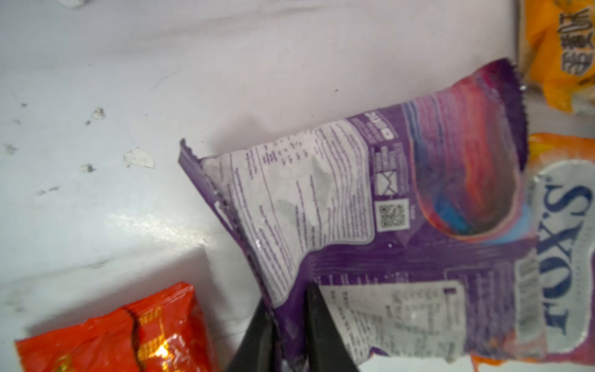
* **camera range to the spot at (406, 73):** 4.4 in
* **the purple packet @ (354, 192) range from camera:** 3.3 in
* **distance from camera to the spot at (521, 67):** 4.4 in
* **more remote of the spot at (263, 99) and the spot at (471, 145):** the spot at (263, 99)
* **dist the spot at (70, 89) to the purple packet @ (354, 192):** 5.0 in
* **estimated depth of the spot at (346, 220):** 3.3 in
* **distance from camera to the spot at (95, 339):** 3.5 in
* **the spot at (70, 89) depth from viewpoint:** 3.6 in
